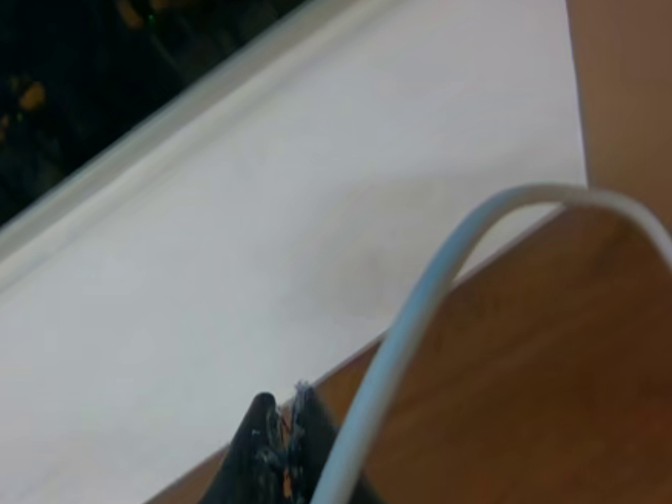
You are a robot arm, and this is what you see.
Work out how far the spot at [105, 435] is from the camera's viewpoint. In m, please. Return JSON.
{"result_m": 0.523}

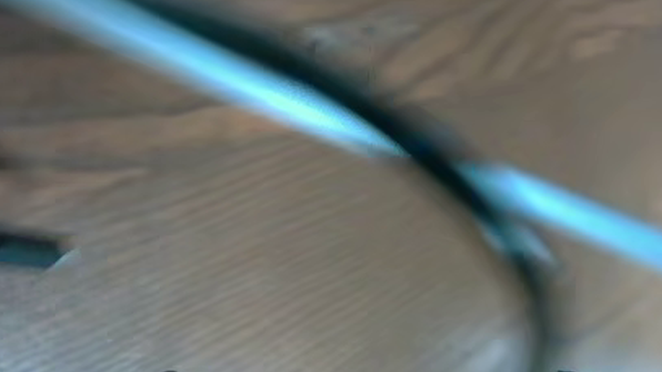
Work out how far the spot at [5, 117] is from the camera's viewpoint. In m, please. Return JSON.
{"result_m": 0.195}

